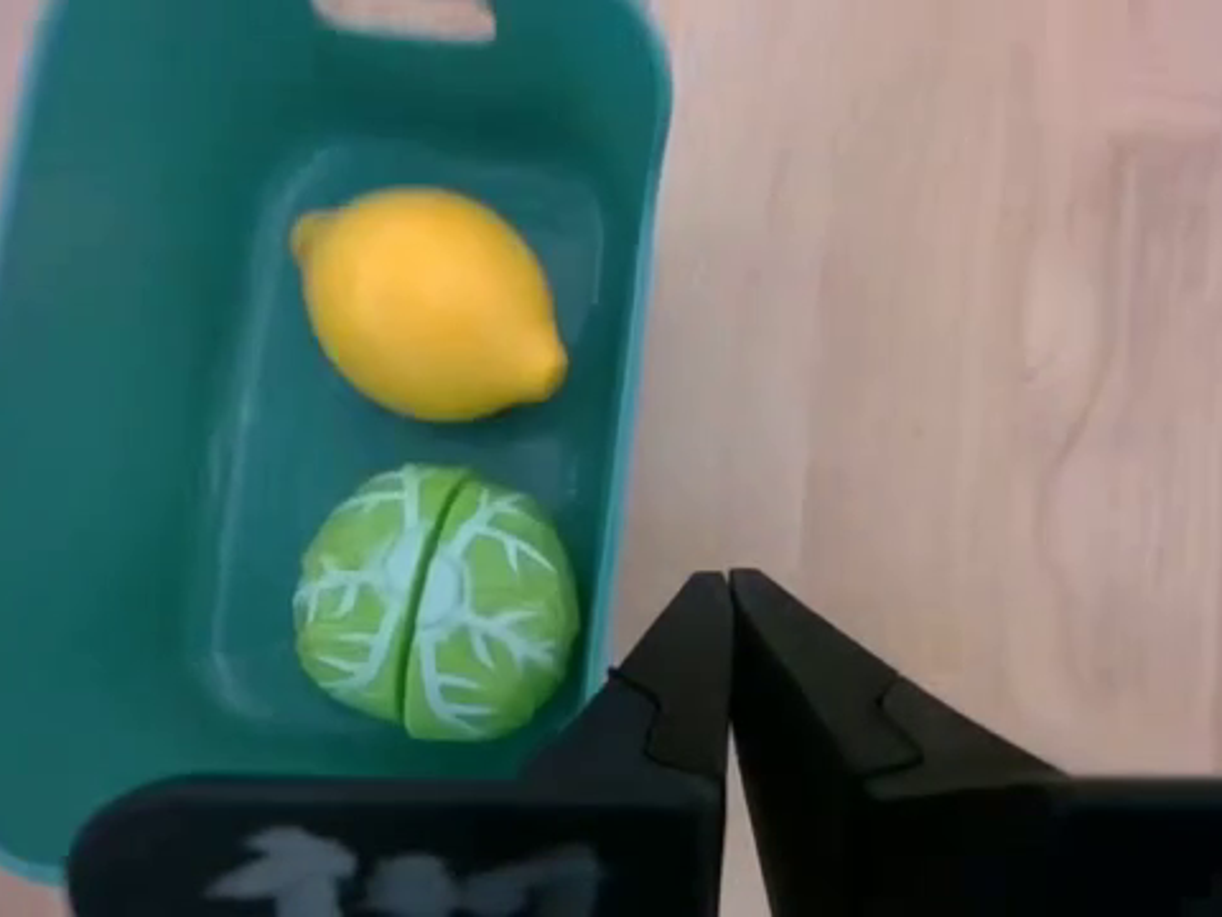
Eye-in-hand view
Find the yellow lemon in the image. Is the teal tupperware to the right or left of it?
Left
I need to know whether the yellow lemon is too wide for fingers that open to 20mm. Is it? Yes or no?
Yes
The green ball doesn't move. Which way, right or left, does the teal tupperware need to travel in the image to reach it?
Right
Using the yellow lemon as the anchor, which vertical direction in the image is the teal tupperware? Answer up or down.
Down
